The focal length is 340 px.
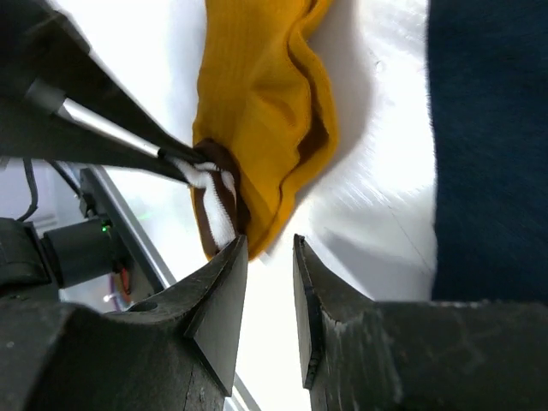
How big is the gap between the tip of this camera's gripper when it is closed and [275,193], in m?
0.03

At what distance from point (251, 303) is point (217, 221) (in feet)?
0.24

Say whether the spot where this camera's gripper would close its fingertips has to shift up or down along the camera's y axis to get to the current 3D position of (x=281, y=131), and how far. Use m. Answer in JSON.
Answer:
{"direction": "up", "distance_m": 0.049}

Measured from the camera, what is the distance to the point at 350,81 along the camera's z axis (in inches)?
5.21

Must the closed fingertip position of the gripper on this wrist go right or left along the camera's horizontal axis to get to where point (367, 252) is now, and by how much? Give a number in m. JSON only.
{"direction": "right", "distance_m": 0.043}

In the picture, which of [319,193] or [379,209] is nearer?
[379,209]

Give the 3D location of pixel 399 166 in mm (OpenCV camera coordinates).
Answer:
(44, -14, 126)

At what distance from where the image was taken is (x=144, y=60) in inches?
9.87

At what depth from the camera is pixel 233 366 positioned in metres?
0.11

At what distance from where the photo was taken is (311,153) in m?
0.14

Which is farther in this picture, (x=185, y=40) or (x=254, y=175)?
(x=185, y=40)

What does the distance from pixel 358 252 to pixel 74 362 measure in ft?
0.41

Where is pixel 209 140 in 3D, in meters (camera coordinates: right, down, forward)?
(-0.041, -0.036, 0.193)

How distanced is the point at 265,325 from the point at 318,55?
0.524 feet

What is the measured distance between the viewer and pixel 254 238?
7.33 inches

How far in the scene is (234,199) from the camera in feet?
0.59

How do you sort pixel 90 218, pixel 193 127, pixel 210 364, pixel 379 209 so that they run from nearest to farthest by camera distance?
pixel 210 364 < pixel 379 209 < pixel 193 127 < pixel 90 218

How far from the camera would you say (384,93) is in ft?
0.41

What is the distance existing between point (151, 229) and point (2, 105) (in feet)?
0.73

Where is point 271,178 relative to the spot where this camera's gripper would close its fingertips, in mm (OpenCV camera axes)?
(0, -31, 13)

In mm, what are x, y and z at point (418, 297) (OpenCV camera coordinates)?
(54, 37, 132)

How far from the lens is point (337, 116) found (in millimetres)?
140

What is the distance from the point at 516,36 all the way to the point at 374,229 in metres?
0.08

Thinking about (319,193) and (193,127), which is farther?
(193,127)

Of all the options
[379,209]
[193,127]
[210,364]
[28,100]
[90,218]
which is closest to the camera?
[210,364]

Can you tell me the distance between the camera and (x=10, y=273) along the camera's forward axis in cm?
27.7

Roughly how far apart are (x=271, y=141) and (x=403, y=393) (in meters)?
0.13
